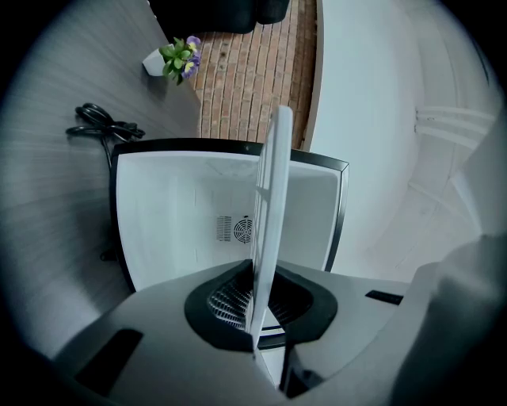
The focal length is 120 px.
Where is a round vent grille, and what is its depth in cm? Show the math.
Pixel: (243, 227)
Opposite edges: (241, 242), (243, 219)
Span in pixels = sqrt((243 - 241)**2 + (242 - 219)**2) = 23 px
Physical span ~ 8.0 cm
Distance = focal length * physical span / span in pixels = 120 * 8.0 / 23 = 41.7 cm
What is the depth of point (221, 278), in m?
0.07
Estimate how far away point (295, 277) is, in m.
0.07
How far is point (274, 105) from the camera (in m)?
0.60
